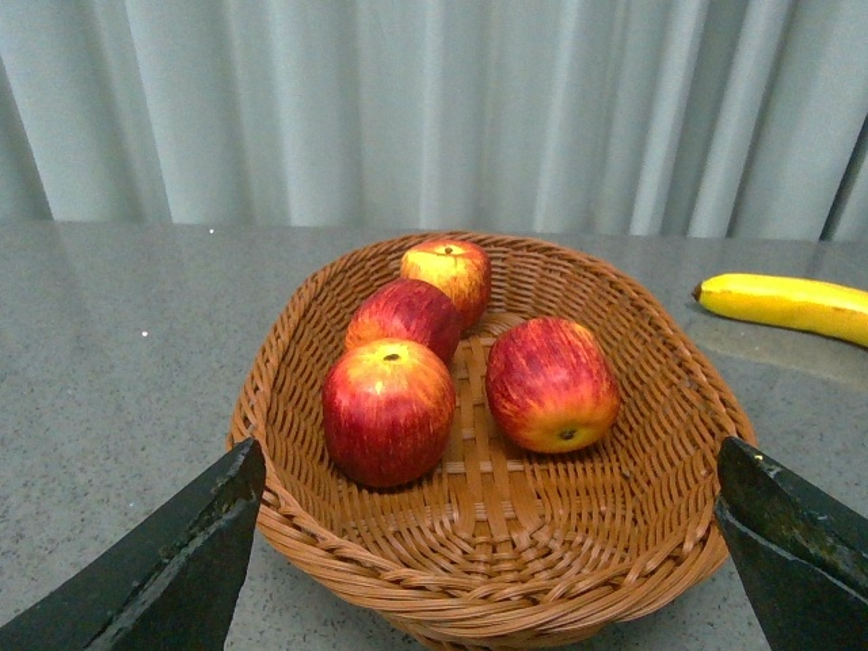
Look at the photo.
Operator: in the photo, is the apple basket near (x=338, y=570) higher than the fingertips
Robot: No.
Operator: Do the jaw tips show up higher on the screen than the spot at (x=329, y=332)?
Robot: No.
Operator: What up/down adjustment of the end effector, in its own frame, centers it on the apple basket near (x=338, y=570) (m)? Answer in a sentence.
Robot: The up/down offset of the apple basket near (x=338, y=570) from the tool axis, in the gripper's frame, is 0.082 metres down.
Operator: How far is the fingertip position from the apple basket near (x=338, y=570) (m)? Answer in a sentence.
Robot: Measured from the fingertips, the apple basket near (x=338, y=570) is 0.097 metres away.
